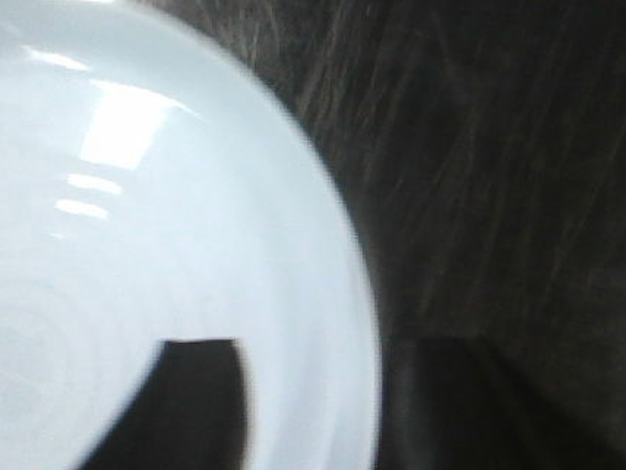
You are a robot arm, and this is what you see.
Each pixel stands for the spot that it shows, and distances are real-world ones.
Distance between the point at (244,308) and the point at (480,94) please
Looks like 8.7 centimeters.
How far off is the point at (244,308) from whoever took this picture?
Maybe 19.7 centimeters.
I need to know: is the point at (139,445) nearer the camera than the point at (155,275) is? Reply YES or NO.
YES
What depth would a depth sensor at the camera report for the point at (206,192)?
That's 20.0 centimeters.
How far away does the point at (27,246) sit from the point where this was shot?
About 20.1 centimeters.
